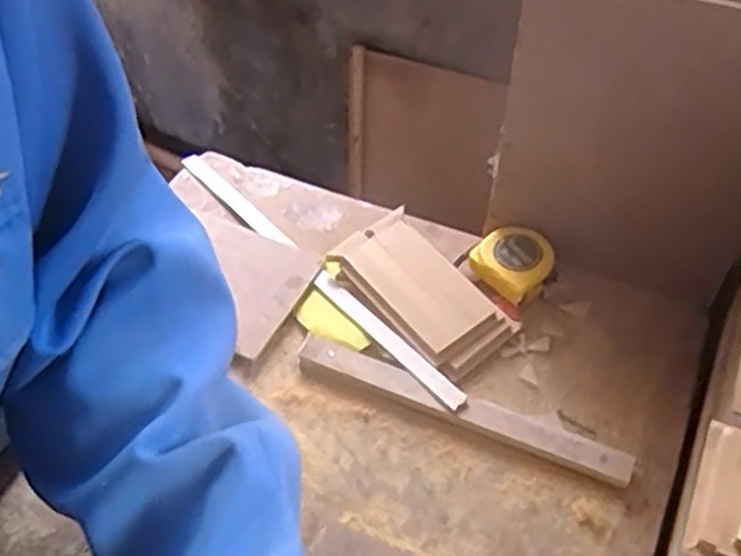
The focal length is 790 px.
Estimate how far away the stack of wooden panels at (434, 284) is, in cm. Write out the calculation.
Opposite edges: (359, 229), (488, 357)
Physical size: about 13.3 cm
Apparent size = sqrt((488 - 359)^2 + (357 - 229)^2) = 182 px
Depth = focal length * physical size / apparent size = 790 * 13.3 / 182 = 57.7 cm
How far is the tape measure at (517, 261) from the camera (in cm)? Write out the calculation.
Opposite edges: (488, 286), (541, 234)
Physical size: about 5.6 cm
Apparent size = sqrt((541 - 488)^2 + (286 - 234)^2) = 74 px
Depth = focal length * physical size / apparent size = 790 * 5.6 / 74 = 59.8 cm
